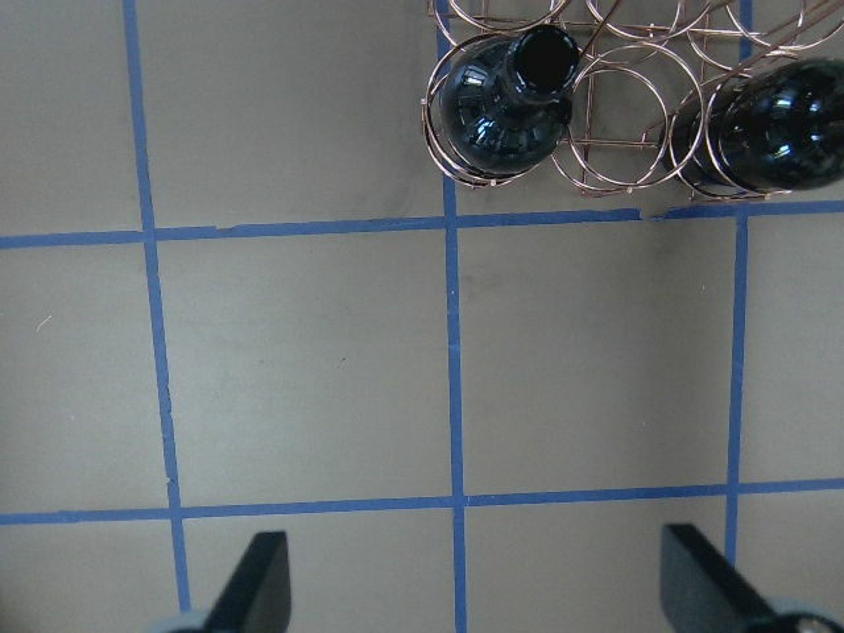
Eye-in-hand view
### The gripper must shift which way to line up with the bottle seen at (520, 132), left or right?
In the photo, the bottle seen at (520, 132) is found to the right of the gripper.

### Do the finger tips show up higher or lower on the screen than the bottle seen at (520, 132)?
In the picture, the finger tips appear lower than the bottle seen at (520, 132).

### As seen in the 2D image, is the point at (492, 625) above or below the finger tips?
In the 2D image, the point at (492, 625) is below the finger tips.

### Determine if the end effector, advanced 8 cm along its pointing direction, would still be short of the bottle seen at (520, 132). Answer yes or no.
Yes.

